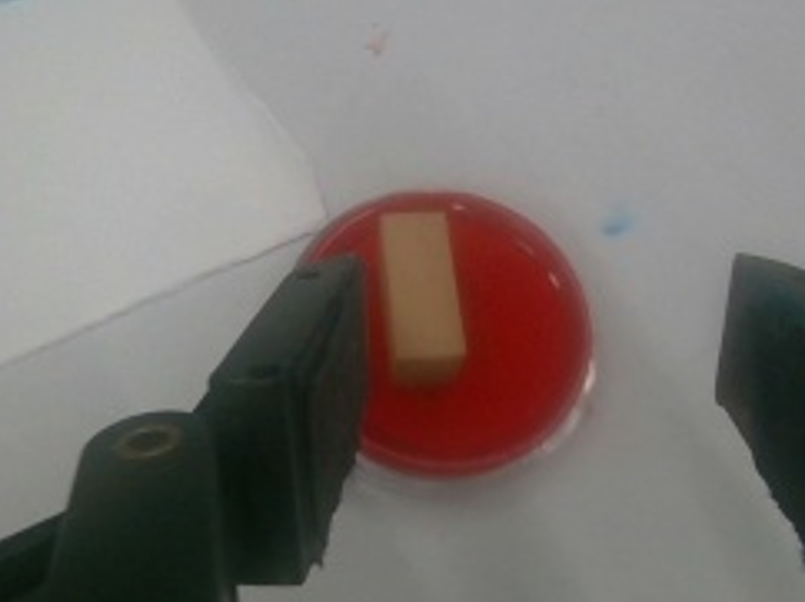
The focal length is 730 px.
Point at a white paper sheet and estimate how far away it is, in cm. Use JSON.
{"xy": [41, 164], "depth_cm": 19.4}
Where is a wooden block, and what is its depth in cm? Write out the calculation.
Location: (417, 284)
Endpoints: (409, 214), (432, 382)
Size in pixels = √((432 − 409)² + (382 − 214)²) = 170 px
Real size ≈ 3.8 cm
Depth = focal length × real size / size in pixels = 730 × 3.8 / 170 = 16.3 cm
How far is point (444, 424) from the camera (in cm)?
17.0
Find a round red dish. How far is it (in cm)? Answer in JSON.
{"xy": [447, 430], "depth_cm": 16.9}
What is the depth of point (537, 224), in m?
0.217
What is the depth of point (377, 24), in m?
0.237
